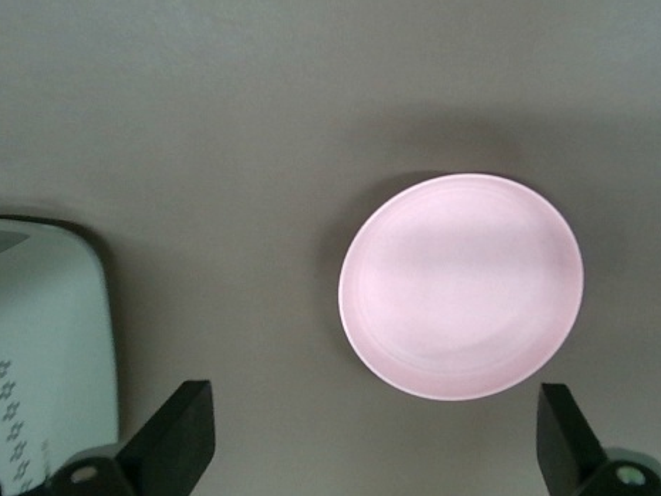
Query: Is the pink plate at (459, 283)'s width under 0.099m? Write 1 for yes and 0 for no.
Result: 0
Query: Give the depth of the pink plate at (459, 283) relative to the camera. Measure in m.
Result: 0.468m
